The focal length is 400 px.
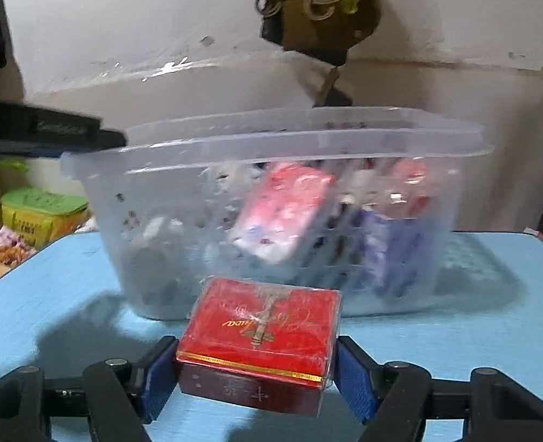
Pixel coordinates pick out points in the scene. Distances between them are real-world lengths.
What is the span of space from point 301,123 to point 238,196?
17.6 centimetres

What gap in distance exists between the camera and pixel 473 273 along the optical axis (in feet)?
1.033

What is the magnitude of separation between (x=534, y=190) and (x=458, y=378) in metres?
1.215

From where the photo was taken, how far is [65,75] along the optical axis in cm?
106.7

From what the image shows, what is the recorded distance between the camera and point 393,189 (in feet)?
0.743

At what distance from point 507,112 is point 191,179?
3.850ft

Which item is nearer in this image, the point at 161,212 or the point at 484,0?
the point at 161,212

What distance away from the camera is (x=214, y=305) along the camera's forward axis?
13.2cm

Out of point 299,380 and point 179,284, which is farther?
point 179,284

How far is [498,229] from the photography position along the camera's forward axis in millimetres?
1175

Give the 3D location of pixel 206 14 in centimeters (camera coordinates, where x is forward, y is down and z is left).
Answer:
(101.7, -58.1, 17.7)

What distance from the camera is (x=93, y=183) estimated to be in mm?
239

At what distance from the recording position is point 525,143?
1.080 m

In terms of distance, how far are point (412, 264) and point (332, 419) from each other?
0.385 feet

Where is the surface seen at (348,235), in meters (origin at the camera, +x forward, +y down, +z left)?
(0.241, 0.009, -0.047)

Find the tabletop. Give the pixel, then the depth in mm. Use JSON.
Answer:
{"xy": [505, 348], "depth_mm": 217}

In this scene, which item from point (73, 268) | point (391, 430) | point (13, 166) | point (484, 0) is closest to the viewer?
point (391, 430)

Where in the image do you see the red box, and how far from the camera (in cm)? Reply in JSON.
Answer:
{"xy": [259, 348], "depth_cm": 11.7}

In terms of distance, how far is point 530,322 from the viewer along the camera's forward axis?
0.239 meters
